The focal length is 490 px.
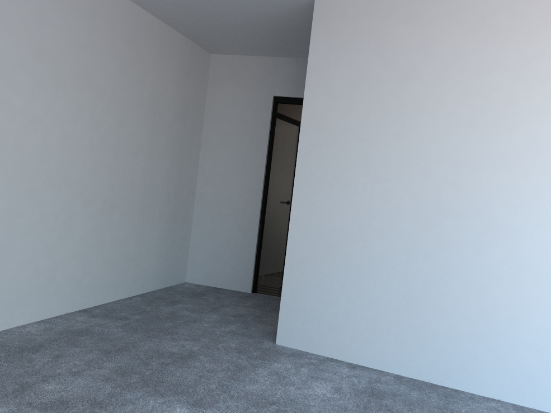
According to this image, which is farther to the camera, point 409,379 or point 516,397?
point 409,379

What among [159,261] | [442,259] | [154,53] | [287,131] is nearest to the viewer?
[442,259]

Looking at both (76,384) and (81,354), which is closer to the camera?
(76,384)

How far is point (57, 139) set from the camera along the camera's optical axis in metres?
3.63

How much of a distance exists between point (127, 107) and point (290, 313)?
7.25 feet

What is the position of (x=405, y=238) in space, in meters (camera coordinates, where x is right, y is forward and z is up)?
(0.85, 3.13, -0.21)

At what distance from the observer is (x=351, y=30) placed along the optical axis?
336 centimetres

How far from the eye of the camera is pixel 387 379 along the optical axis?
9.94ft

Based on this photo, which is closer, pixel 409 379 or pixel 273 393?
pixel 273 393

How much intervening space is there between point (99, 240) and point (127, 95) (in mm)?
1220

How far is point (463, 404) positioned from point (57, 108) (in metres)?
3.26

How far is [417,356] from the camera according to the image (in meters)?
3.07

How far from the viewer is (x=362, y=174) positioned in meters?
3.29

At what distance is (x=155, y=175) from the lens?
15.6 ft

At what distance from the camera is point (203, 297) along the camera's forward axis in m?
4.85

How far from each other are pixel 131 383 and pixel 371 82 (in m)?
2.33

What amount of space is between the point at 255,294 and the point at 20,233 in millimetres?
2401

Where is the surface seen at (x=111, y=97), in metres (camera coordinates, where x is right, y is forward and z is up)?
(-1.29, 4.08, 0.87)

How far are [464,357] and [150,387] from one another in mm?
1824

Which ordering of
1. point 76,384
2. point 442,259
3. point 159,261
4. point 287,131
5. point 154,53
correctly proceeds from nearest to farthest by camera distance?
point 76,384
point 442,259
point 154,53
point 159,261
point 287,131

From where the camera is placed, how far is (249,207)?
5.27 metres

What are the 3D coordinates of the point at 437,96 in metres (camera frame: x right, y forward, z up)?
(1.04, 3.06, 0.70)

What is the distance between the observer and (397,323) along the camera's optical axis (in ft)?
10.3
